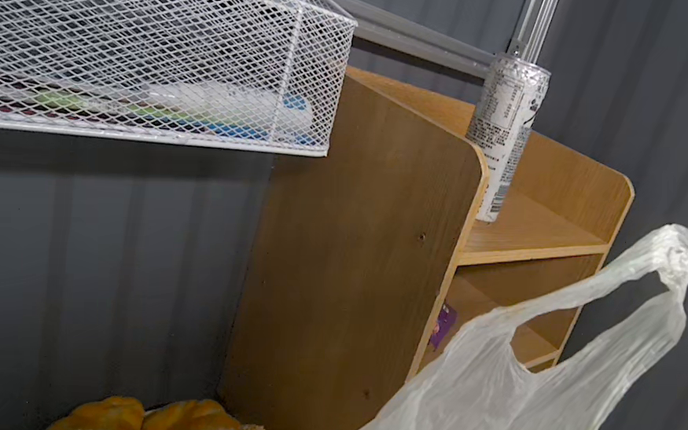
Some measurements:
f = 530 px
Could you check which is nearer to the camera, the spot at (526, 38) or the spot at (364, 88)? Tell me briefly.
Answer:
The closer one is the spot at (364, 88).
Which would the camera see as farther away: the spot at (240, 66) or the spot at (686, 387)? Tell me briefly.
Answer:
The farther one is the spot at (686, 387).
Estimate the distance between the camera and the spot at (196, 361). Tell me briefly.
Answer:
It's about 0.657 metres away.
